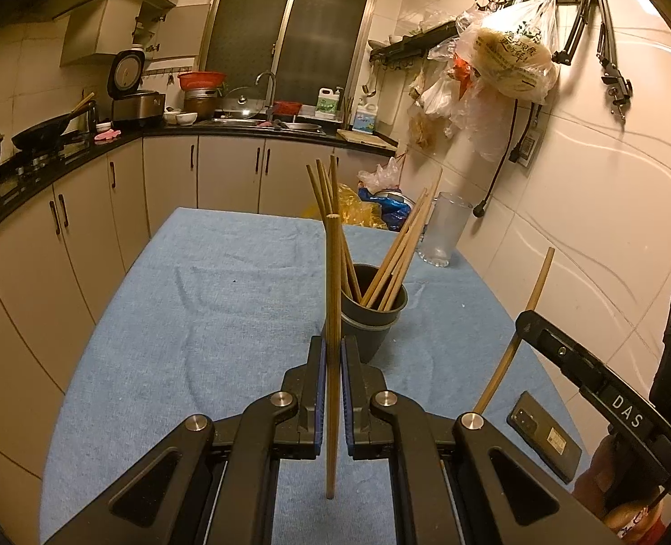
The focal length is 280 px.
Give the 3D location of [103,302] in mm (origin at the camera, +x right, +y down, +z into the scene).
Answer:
(-1107, 142, 973)

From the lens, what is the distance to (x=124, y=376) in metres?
0.23

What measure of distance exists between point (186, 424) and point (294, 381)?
0.134 feet

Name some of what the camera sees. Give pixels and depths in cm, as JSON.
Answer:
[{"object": "dark cup", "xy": [372, 319], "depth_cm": 27.5}, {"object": "blue cloth", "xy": [165, 333], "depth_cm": 29.2}, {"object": "chopstick", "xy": [332, 315], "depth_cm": 11.3}]

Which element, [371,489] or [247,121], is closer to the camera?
[371,489]

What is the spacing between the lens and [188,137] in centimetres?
118.3

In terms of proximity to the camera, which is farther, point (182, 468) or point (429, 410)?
point (429, 410)

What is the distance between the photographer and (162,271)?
377 millimetres

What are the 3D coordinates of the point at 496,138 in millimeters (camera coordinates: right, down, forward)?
(448, -372, 611)

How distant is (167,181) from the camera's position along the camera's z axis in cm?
129.7

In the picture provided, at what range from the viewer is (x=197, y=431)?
0.06m

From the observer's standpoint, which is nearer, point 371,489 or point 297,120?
point 371,489

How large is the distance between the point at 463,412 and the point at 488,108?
74.2 cm

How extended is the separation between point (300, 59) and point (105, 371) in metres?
2.06

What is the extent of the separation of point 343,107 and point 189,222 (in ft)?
5.25

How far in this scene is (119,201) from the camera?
1.02m

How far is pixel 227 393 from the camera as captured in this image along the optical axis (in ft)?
0.84

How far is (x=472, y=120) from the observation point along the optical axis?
0.61m
